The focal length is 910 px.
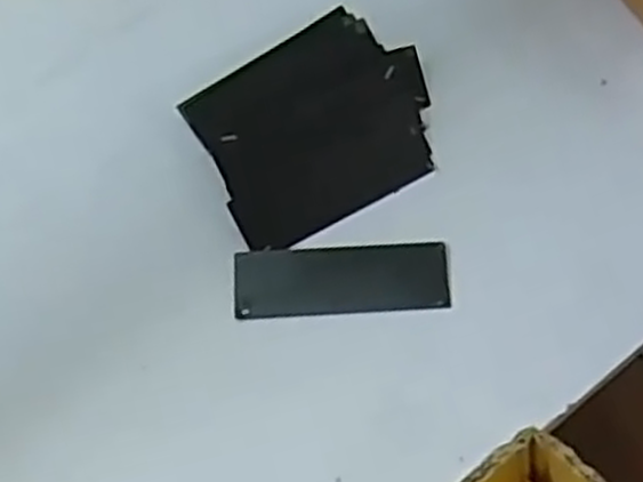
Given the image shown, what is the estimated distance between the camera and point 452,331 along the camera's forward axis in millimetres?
385

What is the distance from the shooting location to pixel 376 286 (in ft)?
1.304

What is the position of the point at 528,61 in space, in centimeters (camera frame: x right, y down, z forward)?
(10.1, -8.8, 44.3)

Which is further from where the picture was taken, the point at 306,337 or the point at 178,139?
the point at 178,139

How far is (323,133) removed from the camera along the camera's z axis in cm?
41.3

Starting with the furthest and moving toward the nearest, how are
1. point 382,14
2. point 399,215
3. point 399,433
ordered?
point 382,14 > point 399,215 > point 399,433

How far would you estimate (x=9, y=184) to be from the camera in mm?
429

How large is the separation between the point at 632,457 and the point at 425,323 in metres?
0.323

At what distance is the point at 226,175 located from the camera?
0.409m

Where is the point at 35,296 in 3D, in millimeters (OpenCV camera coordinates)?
(-126, 24, 405)

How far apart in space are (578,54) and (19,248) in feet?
0.920

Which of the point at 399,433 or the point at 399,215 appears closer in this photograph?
the point at 399,433

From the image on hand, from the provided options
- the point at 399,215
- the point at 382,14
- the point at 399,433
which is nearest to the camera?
the point at 399,433

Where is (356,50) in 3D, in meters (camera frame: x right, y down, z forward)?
(0.017, -0.089, 0.427)

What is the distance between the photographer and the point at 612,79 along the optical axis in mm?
436

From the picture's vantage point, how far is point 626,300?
387mm

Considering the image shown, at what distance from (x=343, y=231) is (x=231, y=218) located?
0.051 metres

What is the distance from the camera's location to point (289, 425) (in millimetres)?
373

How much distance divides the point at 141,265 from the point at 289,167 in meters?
0.080

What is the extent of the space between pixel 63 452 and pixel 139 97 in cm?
17.1

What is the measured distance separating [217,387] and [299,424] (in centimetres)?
3.8

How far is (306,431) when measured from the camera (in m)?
0.372

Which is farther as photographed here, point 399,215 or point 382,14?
point 382,14
